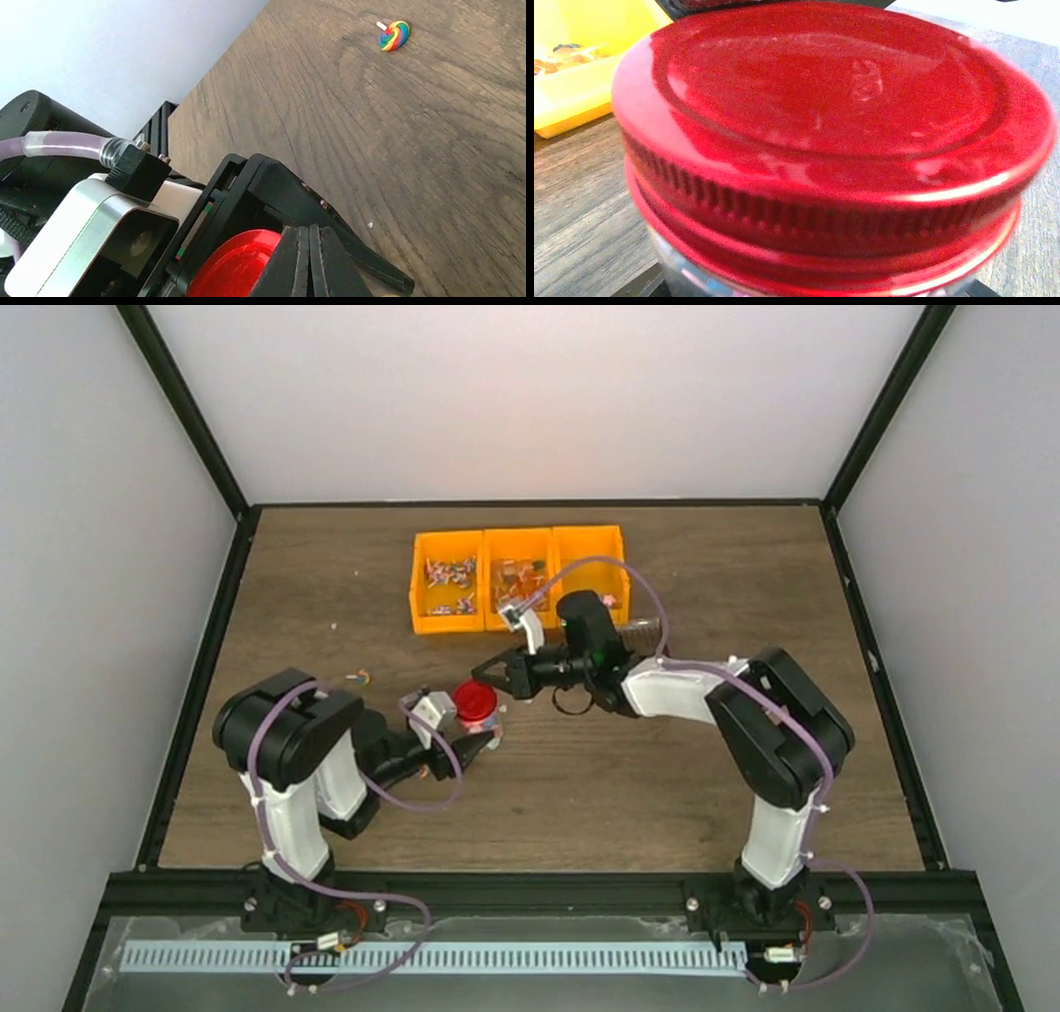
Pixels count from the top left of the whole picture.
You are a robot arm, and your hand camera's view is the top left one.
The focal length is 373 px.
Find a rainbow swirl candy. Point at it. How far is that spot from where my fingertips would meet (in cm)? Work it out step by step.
Where the fingertips would meet: pixel (309, 249), depth ≈ 9.5 cm
Rainbow swirl candy: pixel (392, 35), depth ≈ 30.0 cm
Ahead = object depth - fingertip depth = 30.0 - 9.5 = 20.5 cm
Right of the fingertips ≈ 7.2 cm
Down from the fingertips ≈ -9.9 cm
Straight-line distance = √(ahead² + right² + down²) = √(20.5² + 7.2² + (-9.9)²) = 23.9 cm
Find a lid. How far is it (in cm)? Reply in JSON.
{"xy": [224, 287], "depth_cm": 12.4}
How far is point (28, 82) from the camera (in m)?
0.560
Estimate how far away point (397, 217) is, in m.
0.228
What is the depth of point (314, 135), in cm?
31.9
